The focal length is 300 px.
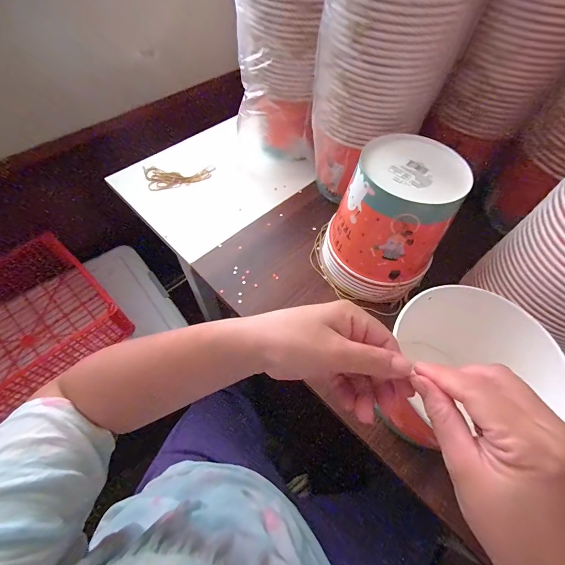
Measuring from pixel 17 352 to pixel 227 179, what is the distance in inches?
30.59

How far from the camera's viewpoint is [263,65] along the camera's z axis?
1.554 ft

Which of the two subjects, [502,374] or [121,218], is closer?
[502,374]

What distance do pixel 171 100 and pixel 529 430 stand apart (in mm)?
1008

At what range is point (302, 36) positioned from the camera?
0.44m

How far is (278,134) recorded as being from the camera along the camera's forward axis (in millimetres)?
537

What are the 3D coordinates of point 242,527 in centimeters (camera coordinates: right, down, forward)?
(-4.9, 30.0, 36.2)

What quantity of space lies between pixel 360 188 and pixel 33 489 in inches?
15.51

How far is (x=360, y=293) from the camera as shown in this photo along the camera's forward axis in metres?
0.44

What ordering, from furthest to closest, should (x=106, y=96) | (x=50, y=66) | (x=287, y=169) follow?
(x=106, y=96) → (x=50, y=66) → (x=287, y=169)

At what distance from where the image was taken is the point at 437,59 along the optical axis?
1.160 ft

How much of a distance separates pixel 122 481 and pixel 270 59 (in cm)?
76.8

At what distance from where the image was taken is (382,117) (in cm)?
40.1

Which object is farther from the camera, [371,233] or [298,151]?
[298,151]

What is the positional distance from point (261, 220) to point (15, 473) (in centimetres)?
44.1

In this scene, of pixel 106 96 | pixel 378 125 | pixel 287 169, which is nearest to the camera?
pixel 378 125

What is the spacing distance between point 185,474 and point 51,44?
89.8cm

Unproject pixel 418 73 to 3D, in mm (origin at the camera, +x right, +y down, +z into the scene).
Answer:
(167, -257, 364)

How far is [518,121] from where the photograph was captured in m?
0.42

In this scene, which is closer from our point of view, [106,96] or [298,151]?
[298,151]

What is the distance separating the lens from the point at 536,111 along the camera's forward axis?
40.8cm

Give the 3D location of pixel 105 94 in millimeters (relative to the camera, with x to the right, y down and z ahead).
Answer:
(-503, -534, 840)

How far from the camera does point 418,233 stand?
0.35 m
